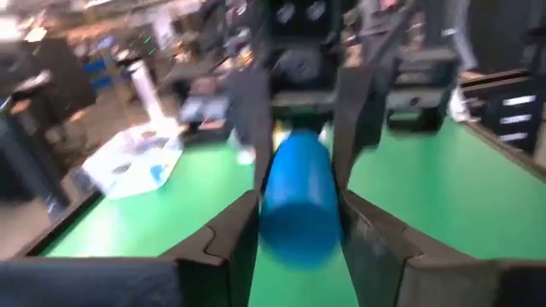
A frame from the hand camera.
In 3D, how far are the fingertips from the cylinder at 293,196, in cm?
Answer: Approx. 2.2 cm
